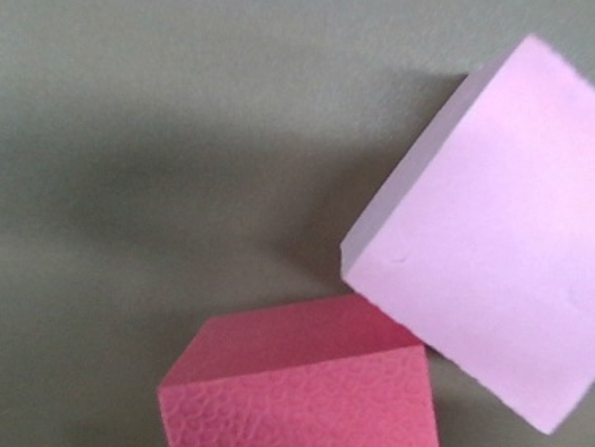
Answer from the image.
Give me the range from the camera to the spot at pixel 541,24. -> roughly 175 millimeters
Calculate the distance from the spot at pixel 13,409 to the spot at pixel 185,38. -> roughly 124 millimeters
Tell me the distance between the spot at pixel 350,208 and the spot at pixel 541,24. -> roughly 77 millimeters
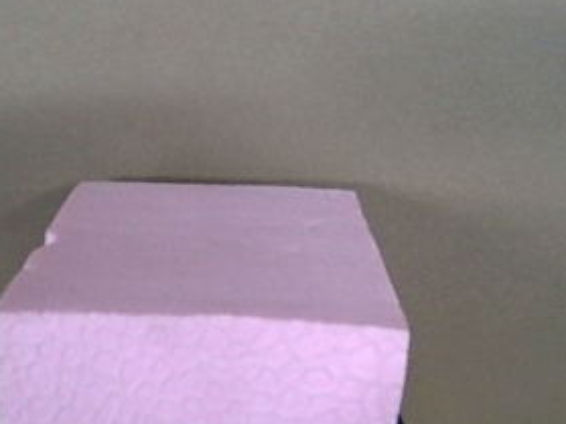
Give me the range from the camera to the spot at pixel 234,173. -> roughly 182 millimeters
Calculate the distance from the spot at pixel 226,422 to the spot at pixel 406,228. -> roughly 79 millimeters
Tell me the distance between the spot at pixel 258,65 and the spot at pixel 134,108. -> roughly 30 millimeters
